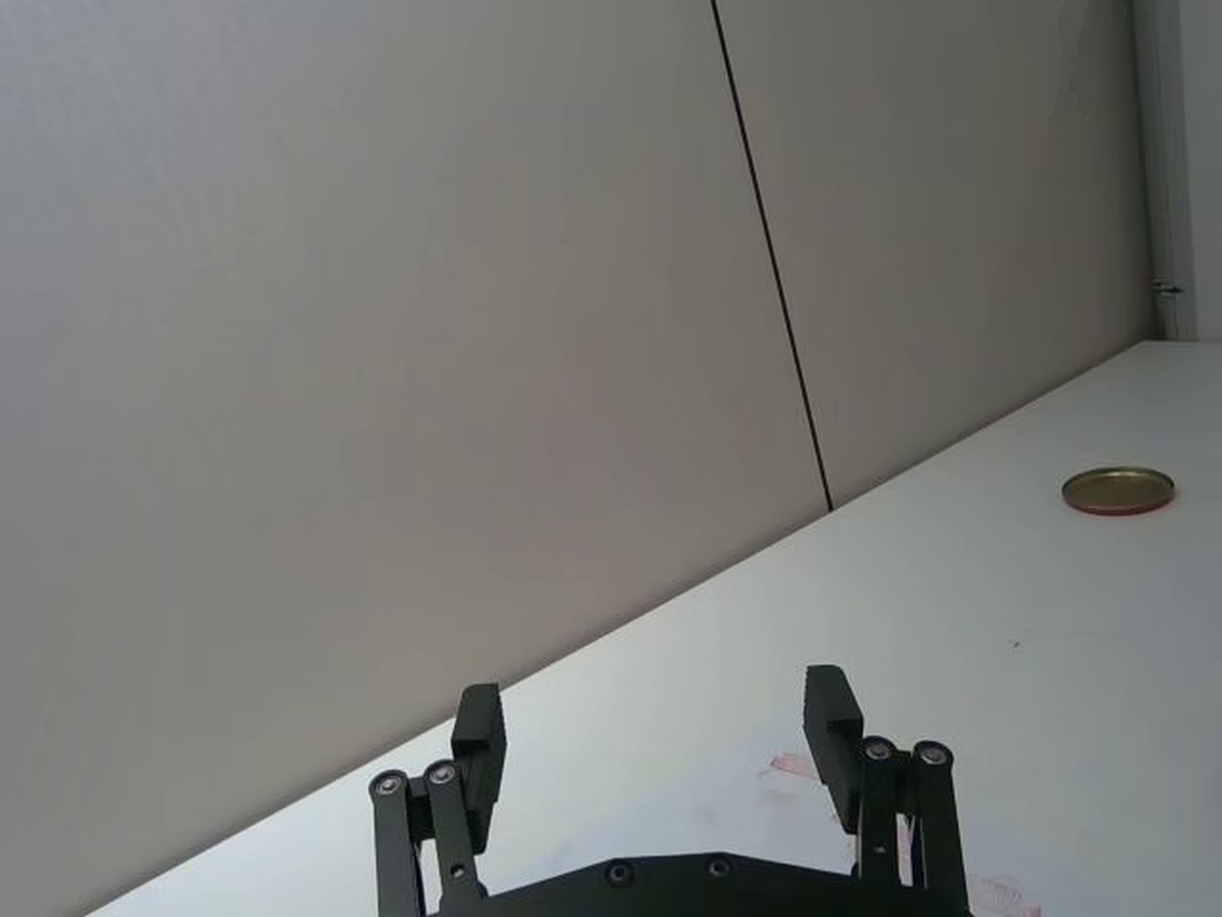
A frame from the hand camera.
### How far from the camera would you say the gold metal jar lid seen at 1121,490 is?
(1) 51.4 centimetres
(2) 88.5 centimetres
(1)

